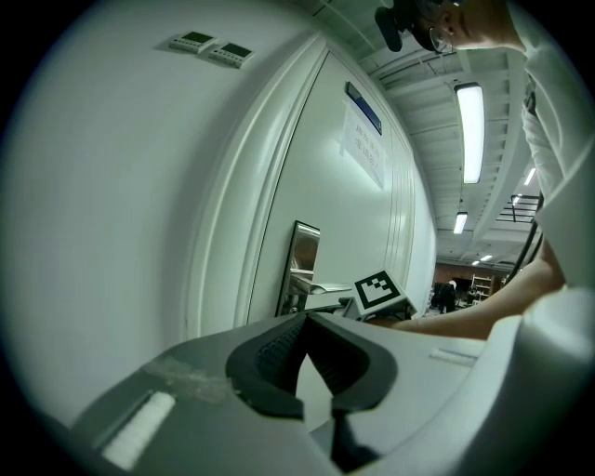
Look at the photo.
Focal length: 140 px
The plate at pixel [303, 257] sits 11.7 in from the camera.
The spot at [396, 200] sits 24.3 in from the camera.
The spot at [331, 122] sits 13.3 in from the camera.
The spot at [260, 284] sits 10.0 in from the camera.
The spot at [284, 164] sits 10.5 in from the camera.
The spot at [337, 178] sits 14.1 in from the camera.
